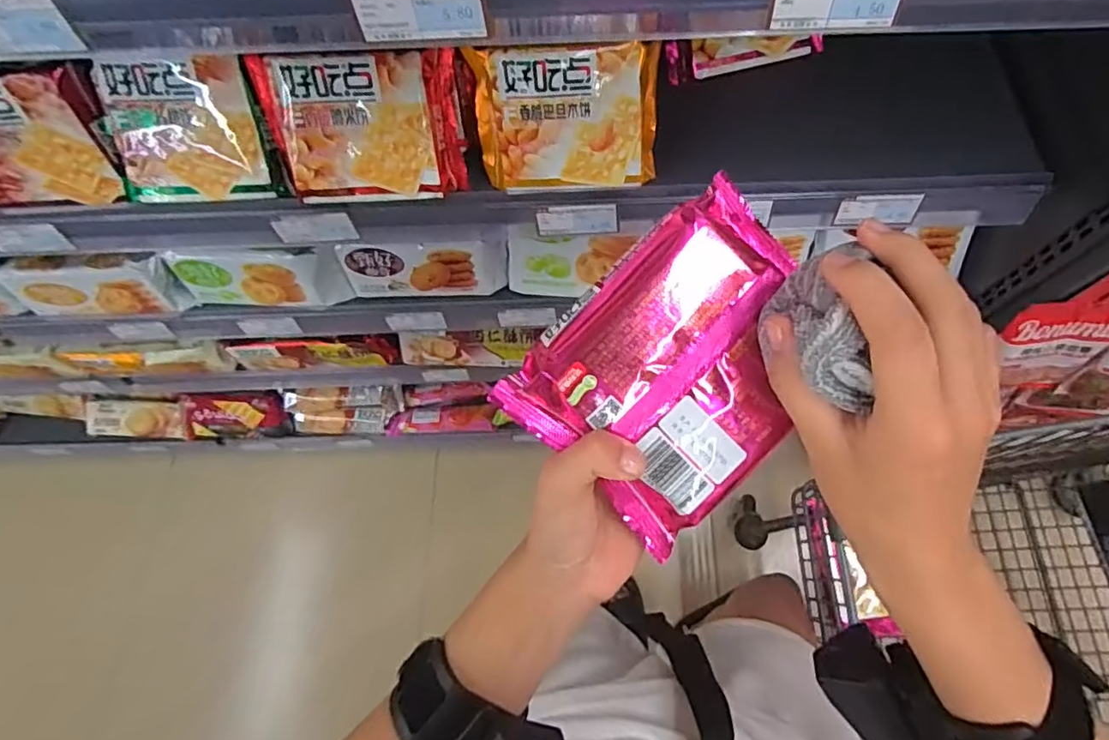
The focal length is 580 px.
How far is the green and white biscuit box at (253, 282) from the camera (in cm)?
69.6
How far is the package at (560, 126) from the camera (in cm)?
48.4
